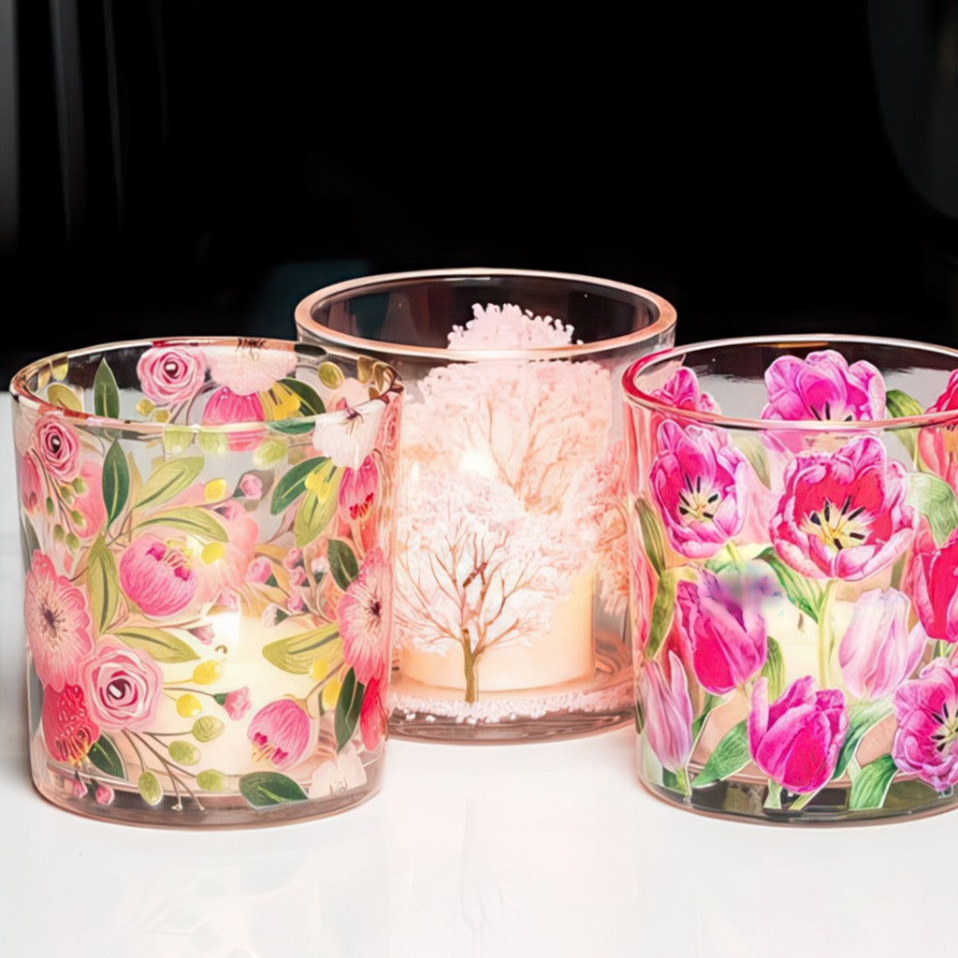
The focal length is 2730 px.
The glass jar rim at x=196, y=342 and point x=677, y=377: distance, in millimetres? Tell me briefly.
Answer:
Measured in 3D, the distance from the glass jar rim at x=196, y=342 to point x=677, y=377 is 105 millimetres.
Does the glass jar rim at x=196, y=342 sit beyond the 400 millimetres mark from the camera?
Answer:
yes
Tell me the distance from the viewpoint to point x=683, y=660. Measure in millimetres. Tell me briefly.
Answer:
The camera sees point x=683, y=660 at a depth of 556 millimetres.
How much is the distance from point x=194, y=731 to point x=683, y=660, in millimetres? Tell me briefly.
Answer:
The segment joining point x=194, y=731 and point x=683, y=660 has a length of 100 millimetres.
